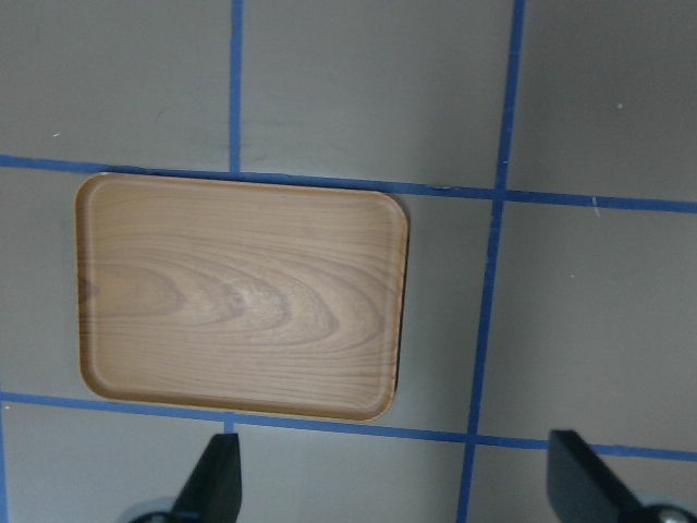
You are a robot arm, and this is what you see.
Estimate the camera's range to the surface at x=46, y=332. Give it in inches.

About 19.6 inches.

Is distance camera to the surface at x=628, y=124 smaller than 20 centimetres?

No.

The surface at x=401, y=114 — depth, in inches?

About 17.6 inches.

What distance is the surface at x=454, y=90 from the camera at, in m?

About 0.442 metres.

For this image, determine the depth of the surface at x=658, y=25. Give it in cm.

About 42.6 centimetres.

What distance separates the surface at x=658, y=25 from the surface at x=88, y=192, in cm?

About 52.5 centimetres.

